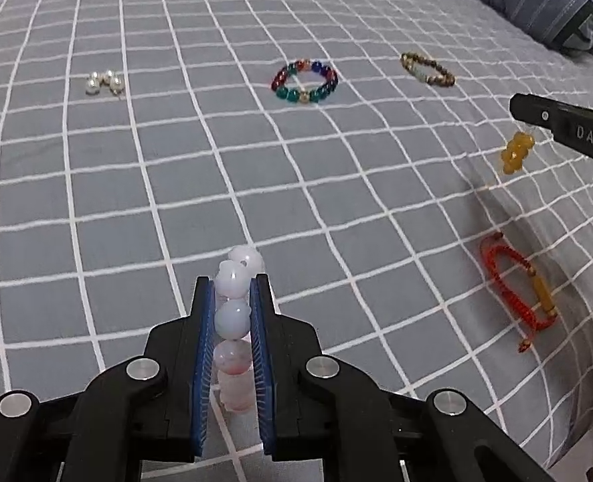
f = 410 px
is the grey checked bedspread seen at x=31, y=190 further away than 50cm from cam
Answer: no
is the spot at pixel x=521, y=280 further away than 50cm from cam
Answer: no
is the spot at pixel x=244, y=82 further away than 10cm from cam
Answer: yes
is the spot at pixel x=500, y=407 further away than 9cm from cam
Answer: yes
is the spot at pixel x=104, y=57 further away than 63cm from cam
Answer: no
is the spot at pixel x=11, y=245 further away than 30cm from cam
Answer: no
